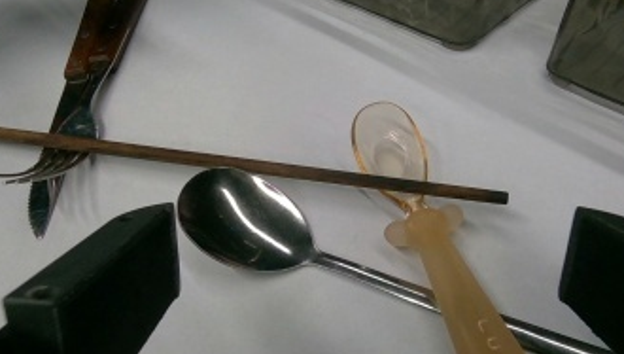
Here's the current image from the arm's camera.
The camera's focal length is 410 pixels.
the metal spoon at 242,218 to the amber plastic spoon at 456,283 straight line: 73 millimeters
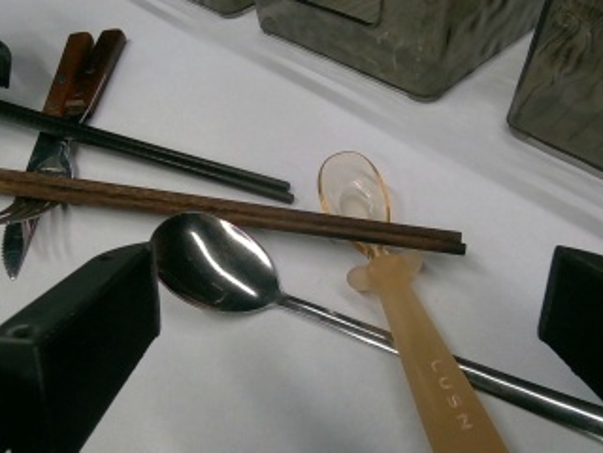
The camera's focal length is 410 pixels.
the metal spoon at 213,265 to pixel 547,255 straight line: 122 millimeters
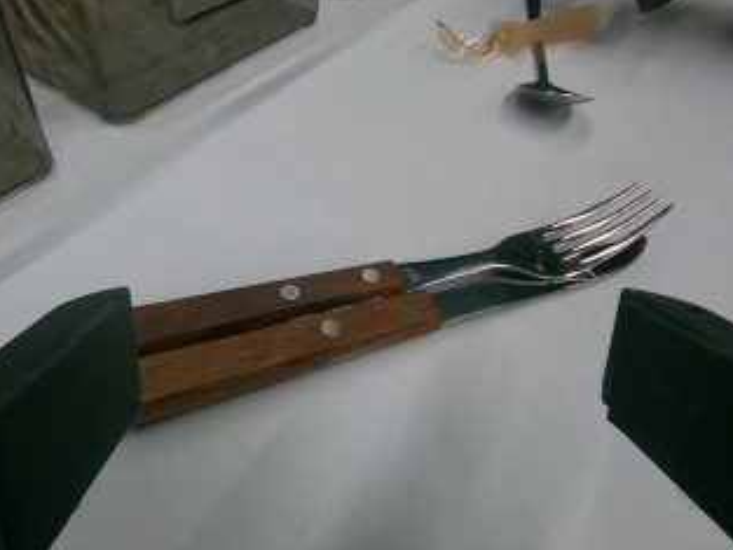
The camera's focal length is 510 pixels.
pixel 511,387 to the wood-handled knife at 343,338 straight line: 55 millimeters
